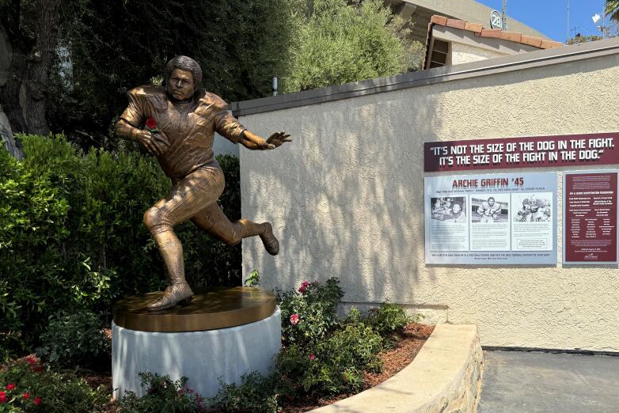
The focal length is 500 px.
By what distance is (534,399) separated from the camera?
422 cm

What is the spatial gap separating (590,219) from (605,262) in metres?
0.47

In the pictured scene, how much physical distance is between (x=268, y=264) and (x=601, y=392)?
12.5ft

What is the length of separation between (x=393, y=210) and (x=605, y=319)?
2475mm

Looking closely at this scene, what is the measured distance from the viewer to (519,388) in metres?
4.48

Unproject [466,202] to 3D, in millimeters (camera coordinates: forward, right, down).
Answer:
(5576, 1763, -40)

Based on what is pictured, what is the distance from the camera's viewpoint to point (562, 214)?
529 centimetres

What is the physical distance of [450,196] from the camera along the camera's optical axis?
5.60m

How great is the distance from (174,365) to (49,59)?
20.4ft

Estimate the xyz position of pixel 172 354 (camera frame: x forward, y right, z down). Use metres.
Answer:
(3.45, -0.95, 1.02)

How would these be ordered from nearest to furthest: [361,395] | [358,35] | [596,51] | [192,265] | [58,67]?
[361,395] < [596,51] < [192,265] < [58,67] < [358,35]

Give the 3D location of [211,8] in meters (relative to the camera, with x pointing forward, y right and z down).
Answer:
(8.60, -1.70, -3.45)

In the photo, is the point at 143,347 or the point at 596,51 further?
the point at 596,51

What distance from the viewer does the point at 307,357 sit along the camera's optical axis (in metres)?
3.84

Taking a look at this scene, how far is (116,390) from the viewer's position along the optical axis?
3702 millimetres

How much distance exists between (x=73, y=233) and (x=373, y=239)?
323 centimetres

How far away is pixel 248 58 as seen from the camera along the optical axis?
33.0 ft

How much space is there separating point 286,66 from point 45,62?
5.83 m

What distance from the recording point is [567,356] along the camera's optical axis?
5.29 meters

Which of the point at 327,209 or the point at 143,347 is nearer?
the point at 143,347

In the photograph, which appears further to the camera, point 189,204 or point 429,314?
point 429,314

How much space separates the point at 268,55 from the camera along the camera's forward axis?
1046 cm

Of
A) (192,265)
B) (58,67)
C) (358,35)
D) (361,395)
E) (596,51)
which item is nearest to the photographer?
(361,395)
